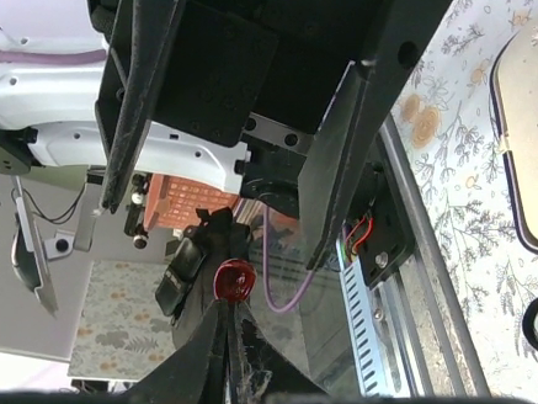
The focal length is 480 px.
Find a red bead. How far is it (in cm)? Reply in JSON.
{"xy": [234, 280], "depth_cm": 14.6}
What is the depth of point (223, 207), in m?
1.001
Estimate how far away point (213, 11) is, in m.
0.166
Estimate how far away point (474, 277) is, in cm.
34.7
